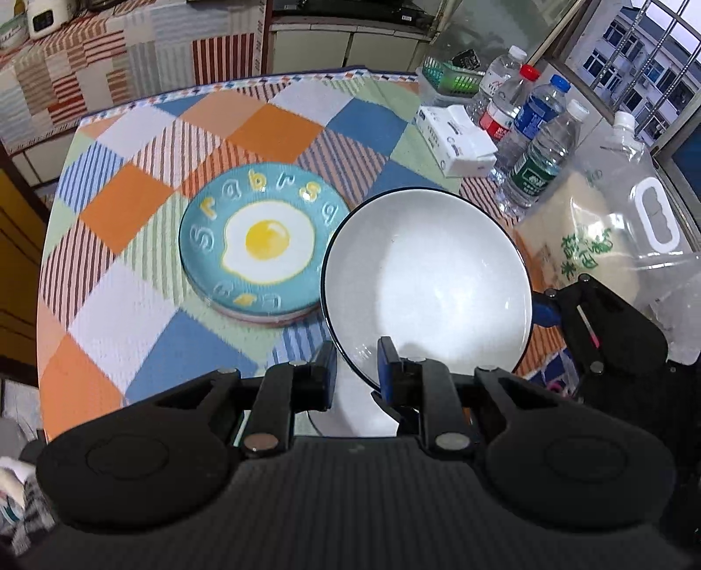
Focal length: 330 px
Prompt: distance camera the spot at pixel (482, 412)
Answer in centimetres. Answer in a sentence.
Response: I'd say 8 cm.

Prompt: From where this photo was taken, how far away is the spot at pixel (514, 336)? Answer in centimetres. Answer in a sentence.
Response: It's 17 cm away.

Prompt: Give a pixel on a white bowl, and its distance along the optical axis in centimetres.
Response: (427, 281), 19 cm

